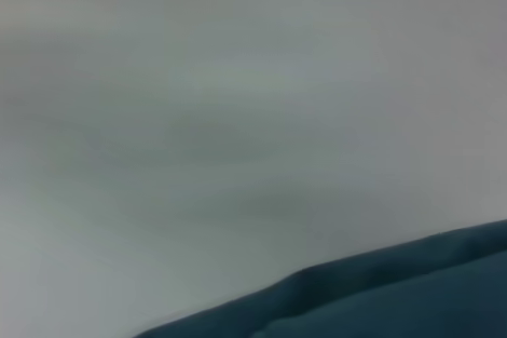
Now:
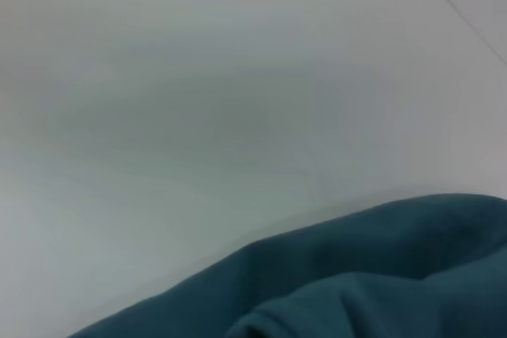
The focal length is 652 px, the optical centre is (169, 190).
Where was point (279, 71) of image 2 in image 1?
[351, 118]
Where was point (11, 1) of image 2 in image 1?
[106, 50]
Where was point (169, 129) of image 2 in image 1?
[248, 161]
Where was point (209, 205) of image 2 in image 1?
[287, 230]
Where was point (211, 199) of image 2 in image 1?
[289, 224]
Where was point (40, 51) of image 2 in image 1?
[131, 91]
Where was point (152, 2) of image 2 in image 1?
[231, 55]
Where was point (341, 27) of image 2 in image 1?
[409, 83]
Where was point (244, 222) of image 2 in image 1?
[320, 247]
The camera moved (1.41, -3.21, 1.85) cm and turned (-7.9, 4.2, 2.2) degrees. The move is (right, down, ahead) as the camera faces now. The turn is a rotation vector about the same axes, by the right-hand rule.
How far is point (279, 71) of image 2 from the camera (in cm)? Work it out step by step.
Same point in image 1: (351, 118)
Lens distortion: small
Corrected for the turn = (351, 118) rotated by (7.9, -4.2, -2.2) degrees = (300, 21)
Disparity in y = 21 - 71 = -50 px
Pixels from centre = 21 - 190 = -169 px
Depth = (focal length * move down - pixels from centre * move ahead) / disparity = (652 * (-3.21) - (-169) * 1.85) / (-50) = (-2092.92 - (-312.65)) / (-50) = -1780.27 / (-50) = 35.6 cm
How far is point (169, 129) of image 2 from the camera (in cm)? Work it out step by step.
Same point in image 1: (248, 161)
Lens distortion: small
Corrected for the turn = (248, 161) rotated by (7.9, -4.2, -2.2) degrees = (198, 68)
Disparity in y = 68 - 129 = -61 px
Pixels from centre = 68 - 190 = -122 px
Depth = (focal length * move down - pixels from centre * move ahead) / disparity = (652 * (-3.21) - (-122) * 1.85) / (-61) = (-2092.92 - (-225.7)) / (-61) = -1867.22 / (-61) = 30.6 cm
